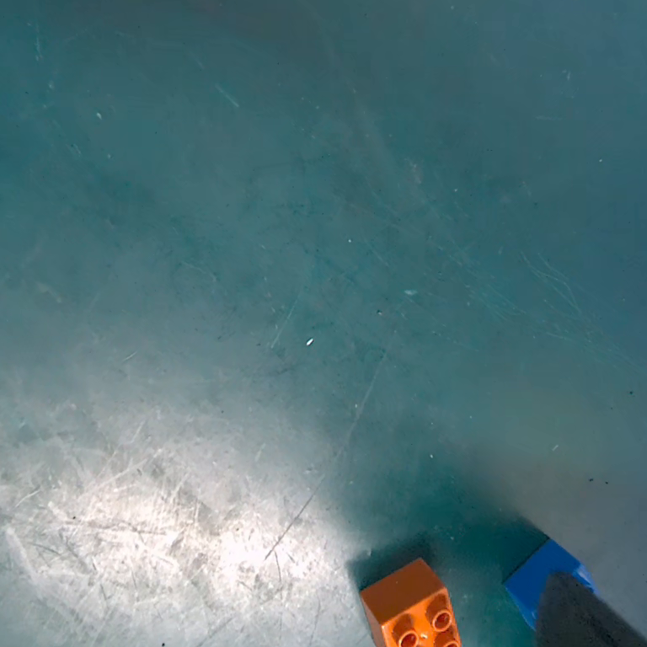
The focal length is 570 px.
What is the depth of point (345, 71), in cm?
19.9
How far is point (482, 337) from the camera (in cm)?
23.7
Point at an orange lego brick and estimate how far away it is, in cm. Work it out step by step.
Location: (406, 602)
Endpoints: (375, 644), (450, 602)
Size in pixels = sqrt((450 - 375)**2 + (644 - 602)**2) = 86 px
True size ~ 3.4 cm
Depth = focal length * true size / size in pixels = 570 * 3.4 / 86 = 22.5 cm
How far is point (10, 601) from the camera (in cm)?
20.0
